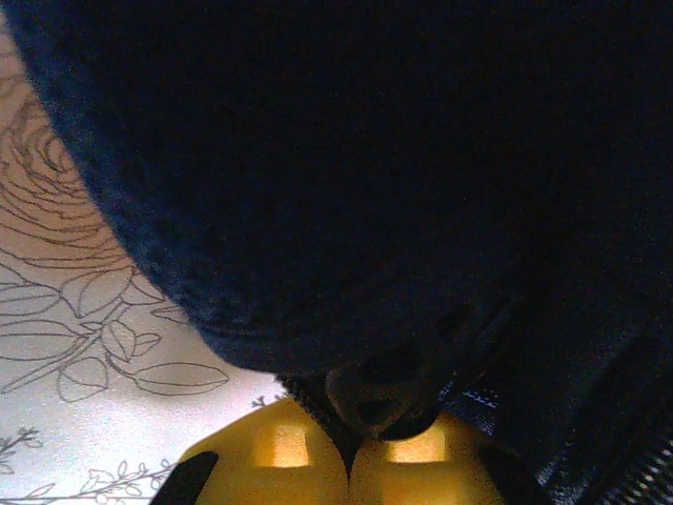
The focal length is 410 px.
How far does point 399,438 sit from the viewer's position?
6.7 cm

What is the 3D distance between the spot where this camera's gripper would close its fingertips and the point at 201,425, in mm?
35

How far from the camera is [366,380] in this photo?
5.9cm

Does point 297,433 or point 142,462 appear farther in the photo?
point 142,462

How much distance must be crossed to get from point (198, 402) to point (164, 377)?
1.1 centimetres

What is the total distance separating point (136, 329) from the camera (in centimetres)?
8.0

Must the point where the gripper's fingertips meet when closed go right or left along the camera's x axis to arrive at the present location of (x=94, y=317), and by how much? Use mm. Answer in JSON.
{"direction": "left", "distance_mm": 47}

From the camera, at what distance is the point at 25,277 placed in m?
0.067

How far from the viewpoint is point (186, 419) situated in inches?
3.65

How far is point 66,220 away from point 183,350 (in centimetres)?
3.5

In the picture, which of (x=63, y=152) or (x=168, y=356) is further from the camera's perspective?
(x=168, y=356)

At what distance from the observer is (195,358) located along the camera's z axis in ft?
0.291

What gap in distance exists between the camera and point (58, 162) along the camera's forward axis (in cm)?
6.4

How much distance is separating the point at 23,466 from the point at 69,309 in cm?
3.3

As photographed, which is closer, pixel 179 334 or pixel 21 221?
pixel 21 221

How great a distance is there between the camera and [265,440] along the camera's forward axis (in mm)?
68

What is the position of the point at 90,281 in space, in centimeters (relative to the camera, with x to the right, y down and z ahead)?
(-4.5, 0.5, 7.3)

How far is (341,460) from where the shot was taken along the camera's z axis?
61 millimetres

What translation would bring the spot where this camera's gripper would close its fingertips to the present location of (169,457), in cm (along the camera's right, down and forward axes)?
(-4.1, 1.3, 0.0)

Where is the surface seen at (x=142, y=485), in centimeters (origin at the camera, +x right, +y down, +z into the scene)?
(-4.5, 5.3, 9.3)

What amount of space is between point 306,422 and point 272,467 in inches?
0.48

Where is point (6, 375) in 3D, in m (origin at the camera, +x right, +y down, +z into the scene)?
(-0.058, 0.021, 0.071)

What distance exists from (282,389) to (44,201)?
0.067 metres
